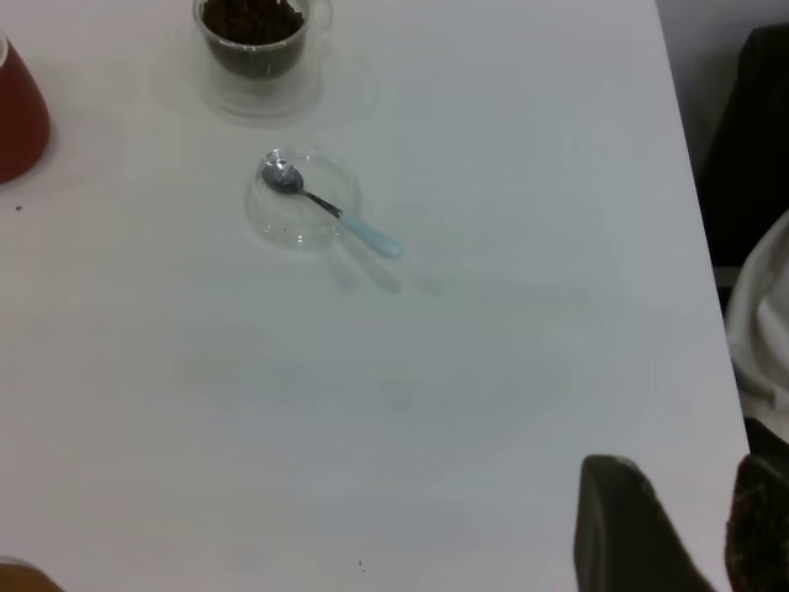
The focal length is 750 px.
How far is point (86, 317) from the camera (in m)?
0.509
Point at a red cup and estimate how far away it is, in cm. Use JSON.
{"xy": [22, 107], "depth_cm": 51.9}
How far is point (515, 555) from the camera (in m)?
0.450
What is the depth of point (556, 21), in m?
0.700
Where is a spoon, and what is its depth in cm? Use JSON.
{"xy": [284, 178], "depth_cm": 57.4}
